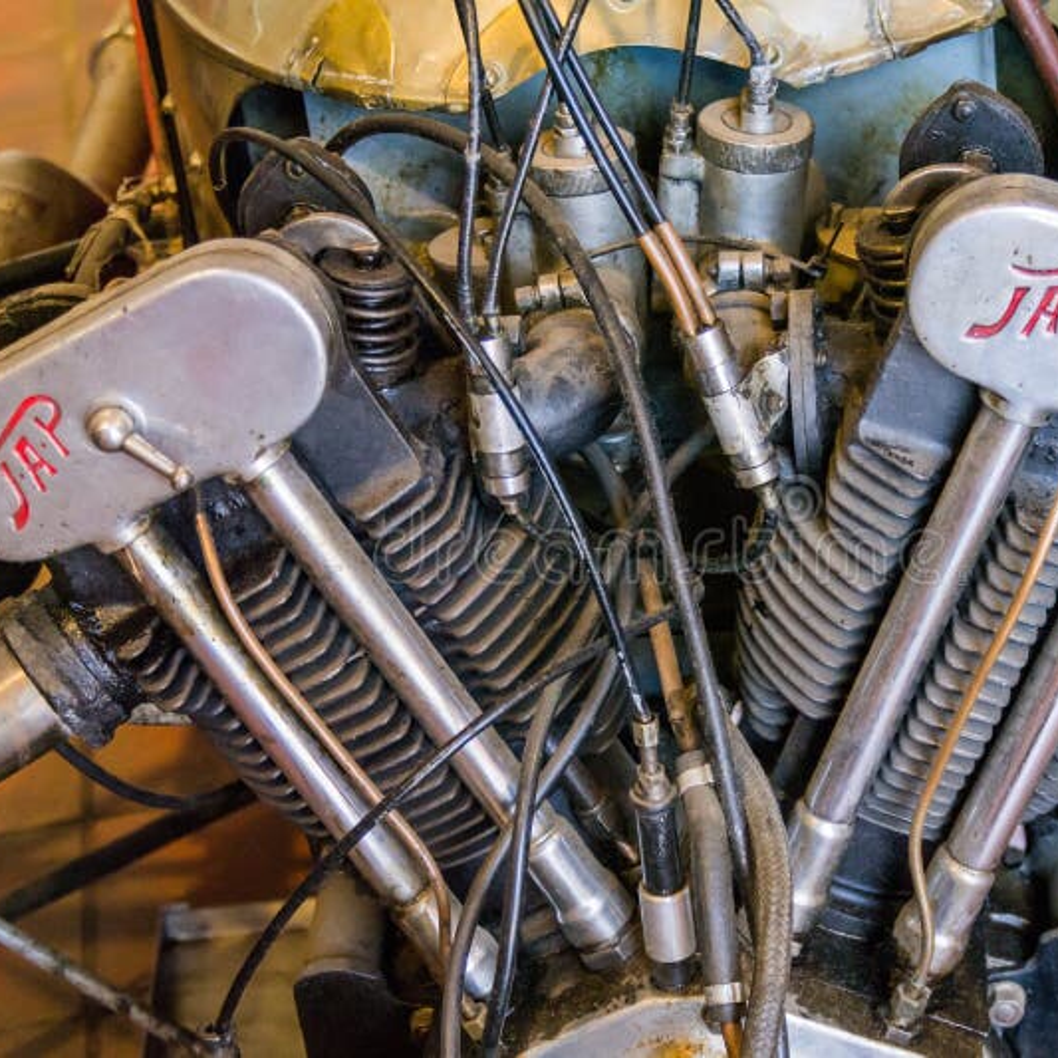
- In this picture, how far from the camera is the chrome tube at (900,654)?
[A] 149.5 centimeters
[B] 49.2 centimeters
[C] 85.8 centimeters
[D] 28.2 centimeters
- C
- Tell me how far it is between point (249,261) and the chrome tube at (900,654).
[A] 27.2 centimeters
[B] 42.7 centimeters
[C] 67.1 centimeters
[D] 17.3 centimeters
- A
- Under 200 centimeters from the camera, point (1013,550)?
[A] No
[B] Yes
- B
